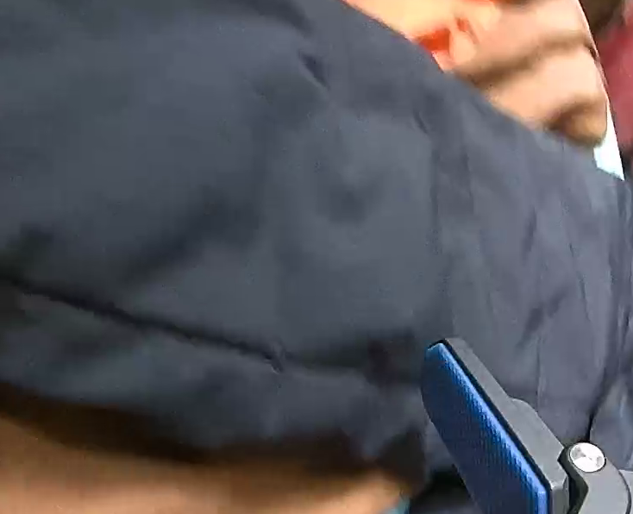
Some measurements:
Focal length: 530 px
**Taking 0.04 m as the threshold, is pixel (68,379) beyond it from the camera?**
yes

